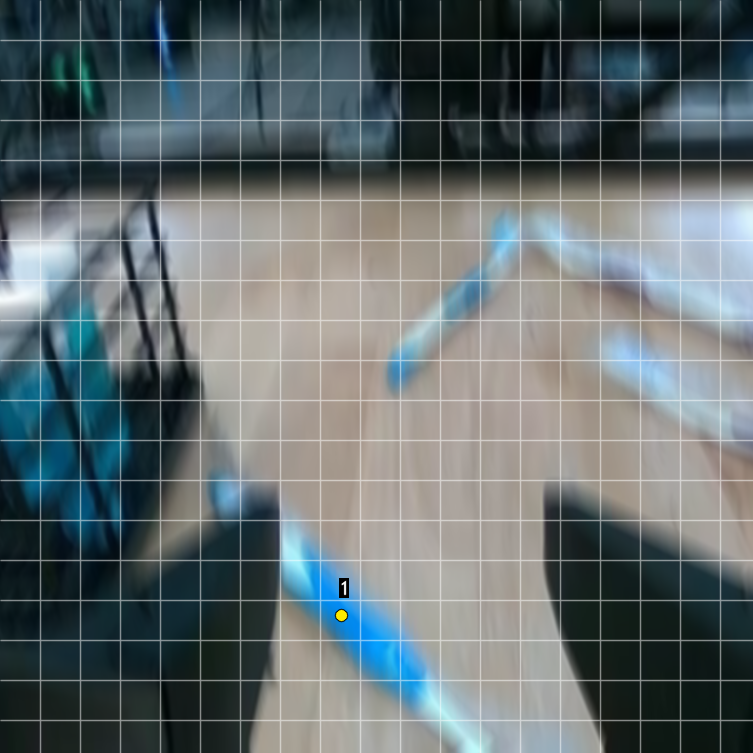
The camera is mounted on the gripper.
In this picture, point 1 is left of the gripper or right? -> The lateral correction needed for point 1 is to the left.
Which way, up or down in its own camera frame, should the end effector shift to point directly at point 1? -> To point right at point 1, the image-frame shift for the gripper is down.
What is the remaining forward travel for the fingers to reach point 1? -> In the gripper's forward direction, the gap from the tips to point 1 measures 8cm.
